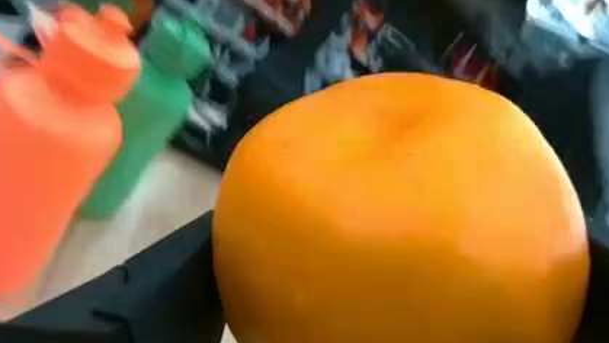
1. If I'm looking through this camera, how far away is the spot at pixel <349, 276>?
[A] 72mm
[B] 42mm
[A]
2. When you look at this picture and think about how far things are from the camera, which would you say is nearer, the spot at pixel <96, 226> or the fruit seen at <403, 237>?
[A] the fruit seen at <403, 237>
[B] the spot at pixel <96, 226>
[A]
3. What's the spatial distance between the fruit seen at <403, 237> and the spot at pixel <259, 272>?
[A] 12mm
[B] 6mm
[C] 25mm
[C]
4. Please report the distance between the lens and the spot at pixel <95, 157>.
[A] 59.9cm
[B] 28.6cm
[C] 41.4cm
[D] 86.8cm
[B]
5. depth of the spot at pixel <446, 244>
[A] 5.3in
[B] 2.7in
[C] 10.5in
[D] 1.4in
[B]
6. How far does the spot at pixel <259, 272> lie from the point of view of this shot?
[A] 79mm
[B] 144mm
[A]
